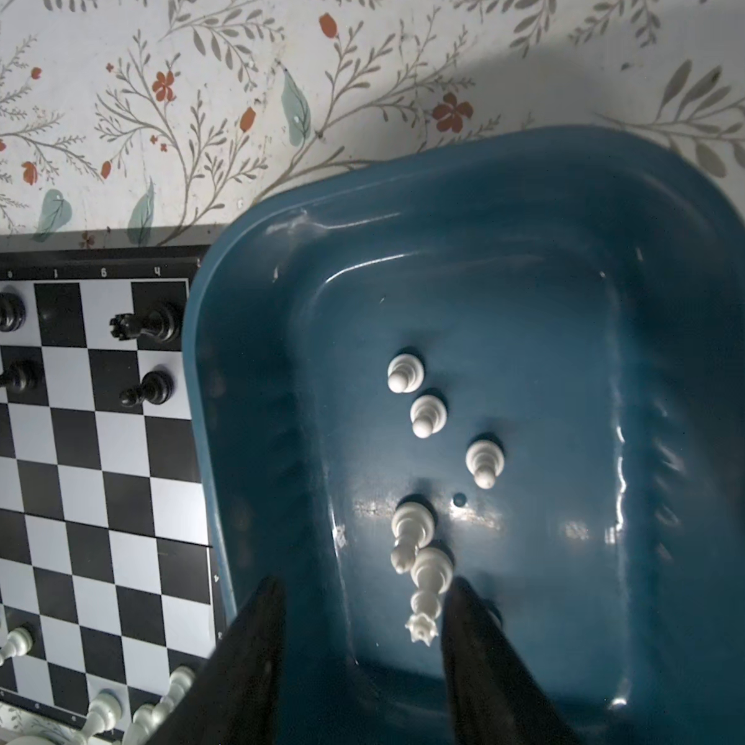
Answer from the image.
Horizontally in the image, the deep teal plastic tray seen at (549, 257) is, relative to the black-and-silver checked chessboard seen at (45, 495), to the right.
the deep teal plastic tray seen at (549, 257) is the destination; in depth from the camera, the black-and-silver checked chessboard seen at (45, 495) goes closer
The black-and-silver checked chessboard seen at (45, 495) is the target; the vertical direction the deep teal plastic tray seen at (549, 257) needs to travel in the image is down.
